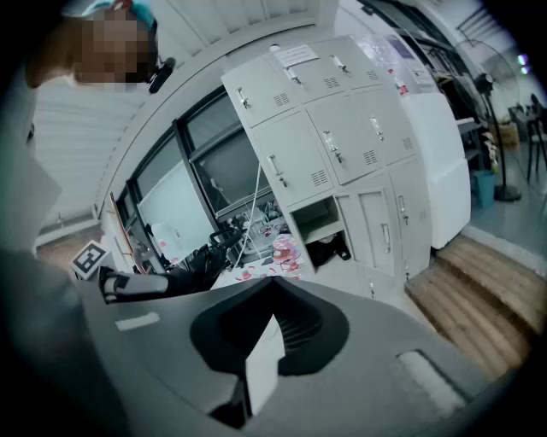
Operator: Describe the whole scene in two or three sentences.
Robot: A wide-angle view shows an indoor room with a bank of grey metal lockers, one compartment of which is open with something dark inside. A person with a blurred face is at the upper left, near dark-framed windows and a cluttered surface, and wooden steps and a standing fan are on the right. A dark gripper with a pale tip fills the bottom of the view.
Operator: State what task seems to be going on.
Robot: The task isn't clear, but the gripper is facing a bank of lockers with one compartment open.
Operator: Is pixel (296, 330) located more distant from the camera compared to pixel (324, 177)? True or false?
Robot: False
Operator: Determine whether pixel (367, 230) is positioned at a distance of less than 30 centimeters from the camera. True or false?
Robot: False
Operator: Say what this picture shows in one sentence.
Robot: It shows a fisheye view from a gripper of grey metal lockers in a room, with a person at the upper left and wooden steps at the right.
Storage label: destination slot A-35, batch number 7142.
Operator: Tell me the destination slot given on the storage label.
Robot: The destination slot is A-35.
Operator: camera to the grey locker bank located at (342, 129) distance pls
I need it in centimeters. Use a full sentence.
Robot: The grey locker bank located at (342, 129) lies at roughly 51.3 centimeters from the camera.
